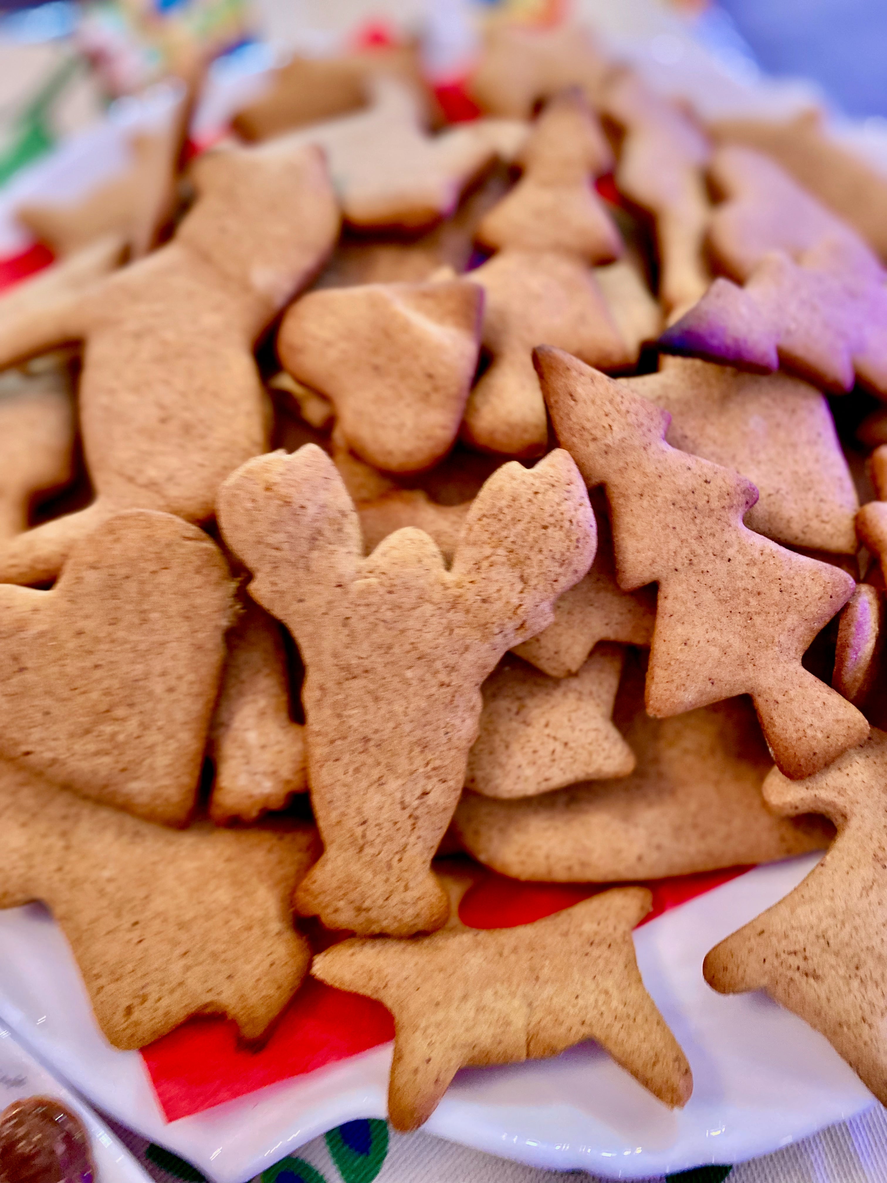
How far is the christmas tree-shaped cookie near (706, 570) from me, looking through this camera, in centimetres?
25.1 cm

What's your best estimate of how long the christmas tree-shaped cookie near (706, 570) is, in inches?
4.0 in

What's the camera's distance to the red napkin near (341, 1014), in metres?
0.248 m

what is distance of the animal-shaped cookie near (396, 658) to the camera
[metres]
0.243 m

